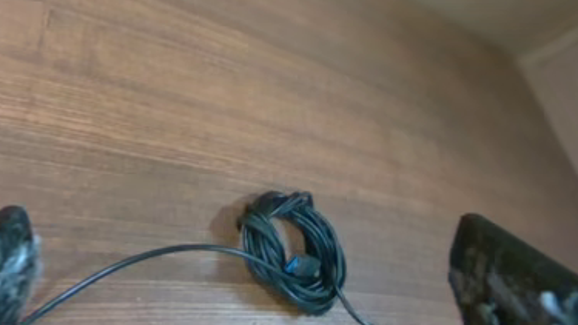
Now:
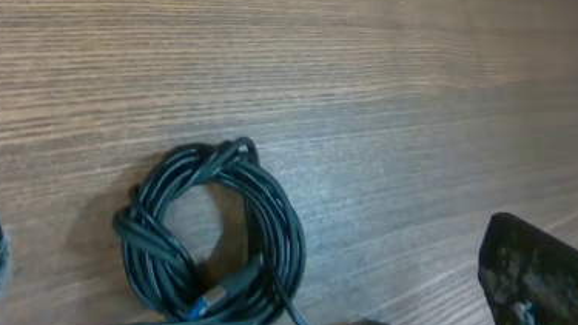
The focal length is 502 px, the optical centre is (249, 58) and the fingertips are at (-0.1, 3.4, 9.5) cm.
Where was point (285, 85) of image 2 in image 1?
[328, 179]
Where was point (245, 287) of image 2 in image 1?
[314, 273]
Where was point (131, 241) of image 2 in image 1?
[252, 225]
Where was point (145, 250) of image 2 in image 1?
[260, 231]
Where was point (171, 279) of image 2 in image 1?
[272, 253]
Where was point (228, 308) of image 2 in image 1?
[304, 280]
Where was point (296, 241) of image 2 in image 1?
[341, 259]
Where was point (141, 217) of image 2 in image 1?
[257, 214]
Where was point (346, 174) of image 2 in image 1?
[365, 246]
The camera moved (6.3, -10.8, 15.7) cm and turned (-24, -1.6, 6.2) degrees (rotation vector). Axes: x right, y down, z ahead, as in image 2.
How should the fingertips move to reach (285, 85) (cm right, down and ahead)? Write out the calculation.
In image 1: (328, 179)
Lens distortion: small
With the camera's turn undone = (328, 179) rotated by (24, 1.6, -6.2) degrees = (343, -44)
Parallax in y = -44 − 85 = -129 px
Pixels from centre = -44 − 58 = -102 px
Depth = (focal length × move down − pixels from centre × move ahead) ÷ parallax = (502 × (-10.8) − (-102) × 15.7) ÷ (-129) = (-5421.6 − (-1601.4)) ÷ (-129) = -3820.2 ÷ (-129) = 29.6 cm
Right of the camera = (x − centre x) × depth ÷ focal length = (285 − 249) × 29.6 ÷ 502 = 2.1 cm
Down from the camera = (y − centre y) × depth ÷ focal length = (85 − 58) × 29.6 ÷ 502 = 1.6 cm
Offset = (right, down, depth) − fingertips = (2.1, 1.6, 29.6) − (-0.1, 3.4, 9.5) = (2.2, -1.8, 20.1) cm
Between the fingers? no
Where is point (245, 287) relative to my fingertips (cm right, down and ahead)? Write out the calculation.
In image 1: (314, 273)
Lens distortion: small
With the camera's turn undone = (314, 273) rotated by (24, 1.6, -6.2) degrees = (333, 43)
Parallax in y = 43 − 287 = -244 px
Pixels from centre = 43 − 58 = -15 px
Depth = (focal length × move down − pixels from centre × move ahead) ÷ parallax = (502 × (-10.8) − (-15) × 15.7) ÷ (-244) = (-5421.6 − (-235.5)) ÷ (-244) = -5186.1 ÷ (-244) = 21.3 cm
Right of the camera = (x − centre x) × depth ÷ focal length = (245 − 249) × 21.3 ÷ 502 = -0.2 cm
Down from the camera = (y − centre y) × depth ÷ focal length = (287 − 58) × 21.3 ÷ 502 = 9.7 cm
Offset = (right, down, depth) − fingertips = (-0.2, 9.7, 21.3) − (-0.1, 3.4, 9.5) = (-0.1, 6.3, 11.8) cm
Between the fingers? no
